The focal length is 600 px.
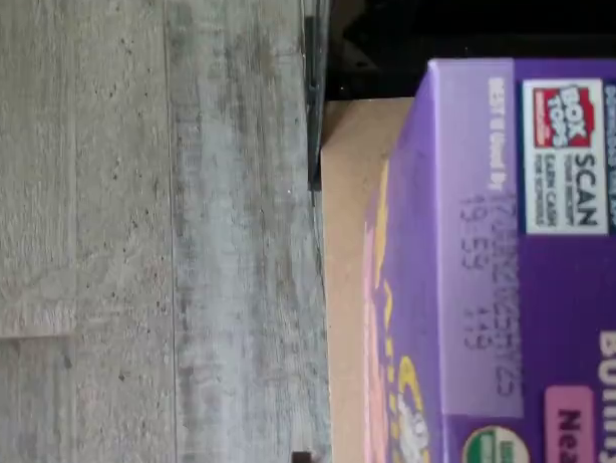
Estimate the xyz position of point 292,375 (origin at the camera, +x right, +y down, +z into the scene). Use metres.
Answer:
(-0.009, 0.086, 0.362)

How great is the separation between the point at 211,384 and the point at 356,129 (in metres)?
0.174

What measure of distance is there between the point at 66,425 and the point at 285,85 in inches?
9.54

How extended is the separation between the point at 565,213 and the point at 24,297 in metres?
0.344

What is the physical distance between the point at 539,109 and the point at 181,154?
0.305m

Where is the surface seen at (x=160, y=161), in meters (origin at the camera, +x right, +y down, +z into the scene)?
(-0.092, -0.043, 0.377)

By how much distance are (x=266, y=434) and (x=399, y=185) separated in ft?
0.854

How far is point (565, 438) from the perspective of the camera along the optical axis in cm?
9.1

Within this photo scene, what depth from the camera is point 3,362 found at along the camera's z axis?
360 millimetres

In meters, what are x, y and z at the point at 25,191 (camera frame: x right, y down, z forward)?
(-0.172, -0.024, 0.373)

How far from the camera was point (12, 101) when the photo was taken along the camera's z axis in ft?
1.247

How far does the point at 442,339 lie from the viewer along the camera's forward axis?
9.5 cm

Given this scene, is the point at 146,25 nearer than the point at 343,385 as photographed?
No

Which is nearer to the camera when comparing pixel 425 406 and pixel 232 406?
pixel 425 406

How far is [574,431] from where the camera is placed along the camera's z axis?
0.298ft

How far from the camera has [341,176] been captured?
300 millimetres

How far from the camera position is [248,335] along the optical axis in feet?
1.195

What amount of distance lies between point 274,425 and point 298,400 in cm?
2.0

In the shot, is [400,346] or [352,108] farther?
[352,108]

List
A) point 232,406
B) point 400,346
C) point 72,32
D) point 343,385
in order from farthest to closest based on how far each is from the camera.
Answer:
point 72,32 → point 232,406 → point 343,385 → point 400,346

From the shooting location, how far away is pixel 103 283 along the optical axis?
1.203 feet

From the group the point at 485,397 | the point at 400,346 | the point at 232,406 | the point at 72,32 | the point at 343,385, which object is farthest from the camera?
the point at 72,32

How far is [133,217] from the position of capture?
372 millimetres
